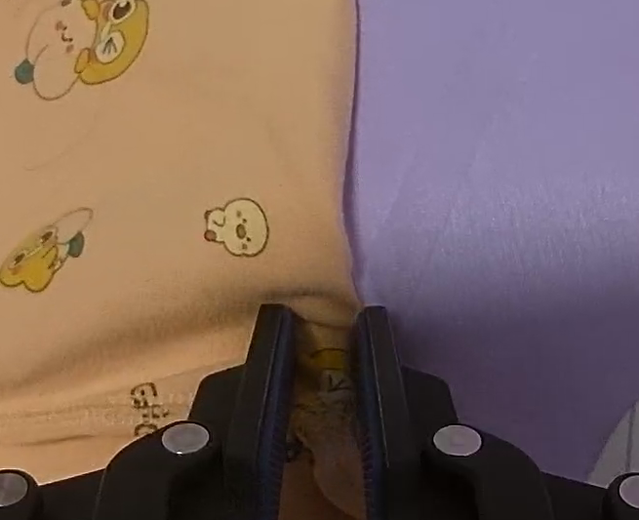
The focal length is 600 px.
what is distance of the surface at (227, 65) to the camera
[cm] Number only.
Answer: 14.1
Tell me how far into the scene the surface at (249, 267) sits, measured from the camera. [cm] Number only.
Answer: 11.9
I'd like the distance from the camera to the surface at (249, 140). [cm] Number only.
Answer: 13.1
Please report the distance between the lens and the surface at (172, 72). [cm] Number only.
Answer: 14.5
Which is further into the scene, the surface at (52, 238) or the surface at (103, 19)?
Answer: surface at (103, 19)
The surface at (351, 207) is how far from the camera in cm? Number only.
Answer: 12.6
For the log: distance between the surface at (351, 207) and the surface at (249, 140) in cm? Number only.
Answer: 2.7
